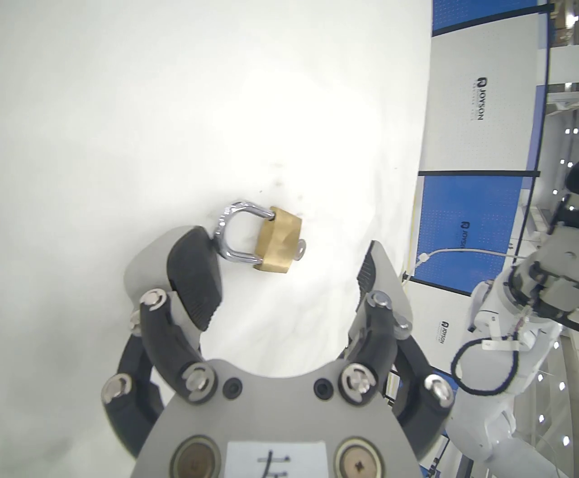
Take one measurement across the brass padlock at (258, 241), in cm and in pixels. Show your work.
Physical size ~ 4.1 cm
Edge pixels: (252, 264), (269, 209)
Size in the image = sqrt((269 - 252)**2 + (264 - 209)**2) = 58 px
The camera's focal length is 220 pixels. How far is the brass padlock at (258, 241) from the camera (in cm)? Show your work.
Distance from the camera = focal length * physical size / size in the image = 220 * 4.1 / 58 = 15.6 cm
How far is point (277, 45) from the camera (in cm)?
13.5
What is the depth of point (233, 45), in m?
0.115
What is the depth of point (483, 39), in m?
1.639
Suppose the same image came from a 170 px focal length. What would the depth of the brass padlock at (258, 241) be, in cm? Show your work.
Distance from the camera = focal length * physical size / size in the image = 170 * 4.1 / 58 = 12.0 cm
